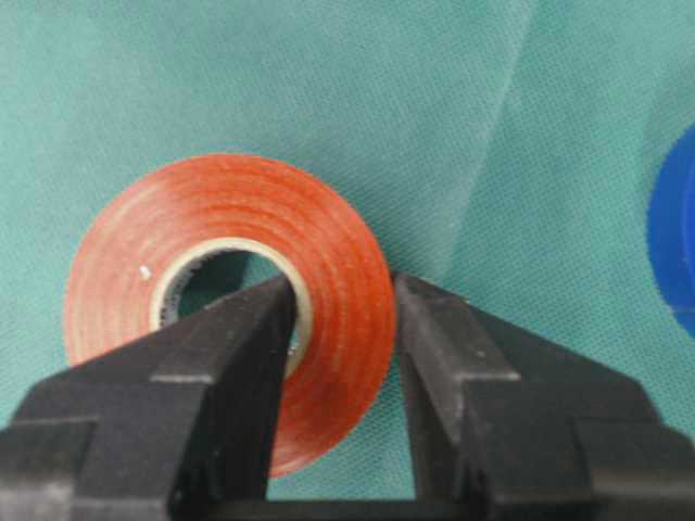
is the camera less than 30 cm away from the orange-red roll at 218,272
yes
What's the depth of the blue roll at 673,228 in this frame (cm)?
16.7 cm
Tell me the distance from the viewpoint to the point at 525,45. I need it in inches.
7.0 in
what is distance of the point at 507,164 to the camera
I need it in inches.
7.0 in
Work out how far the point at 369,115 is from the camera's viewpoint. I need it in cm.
17.7 cm
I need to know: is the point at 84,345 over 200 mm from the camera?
no
